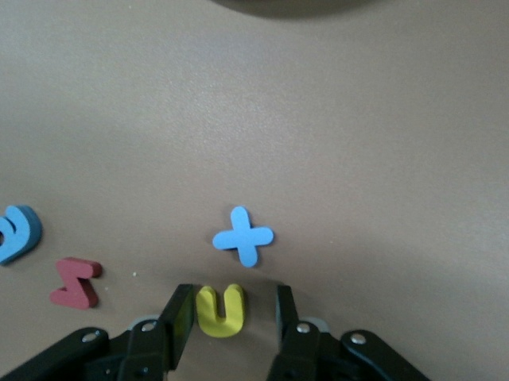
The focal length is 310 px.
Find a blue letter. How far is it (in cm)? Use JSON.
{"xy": [17, 232], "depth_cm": 16.0}
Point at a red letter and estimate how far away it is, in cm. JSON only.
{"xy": [75, 281], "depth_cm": 15.8}
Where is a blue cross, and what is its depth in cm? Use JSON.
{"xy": [242, 235], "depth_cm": 15.2}
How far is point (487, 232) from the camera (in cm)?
15.0
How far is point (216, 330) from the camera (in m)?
0.153
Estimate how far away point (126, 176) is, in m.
0.164
